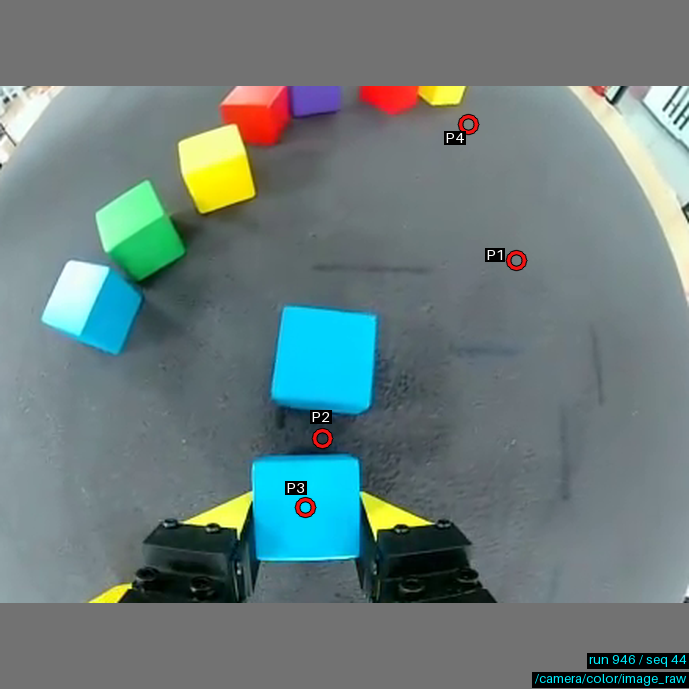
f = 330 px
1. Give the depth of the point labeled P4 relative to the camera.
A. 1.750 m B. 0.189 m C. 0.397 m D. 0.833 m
B
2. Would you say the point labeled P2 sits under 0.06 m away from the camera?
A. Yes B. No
B
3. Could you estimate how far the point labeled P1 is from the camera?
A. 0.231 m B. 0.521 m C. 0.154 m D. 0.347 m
C
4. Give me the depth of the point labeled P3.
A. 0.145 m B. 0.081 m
B
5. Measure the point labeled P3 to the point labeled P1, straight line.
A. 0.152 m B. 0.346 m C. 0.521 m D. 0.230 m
A
